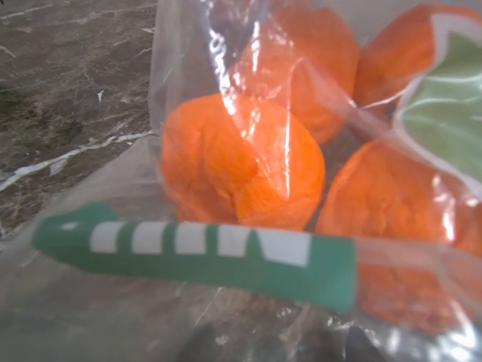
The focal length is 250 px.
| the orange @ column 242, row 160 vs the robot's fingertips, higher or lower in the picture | higher |
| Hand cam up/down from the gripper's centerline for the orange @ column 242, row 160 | up |
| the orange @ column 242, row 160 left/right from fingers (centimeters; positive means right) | -1.0 |
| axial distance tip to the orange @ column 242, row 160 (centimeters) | 0.8 |
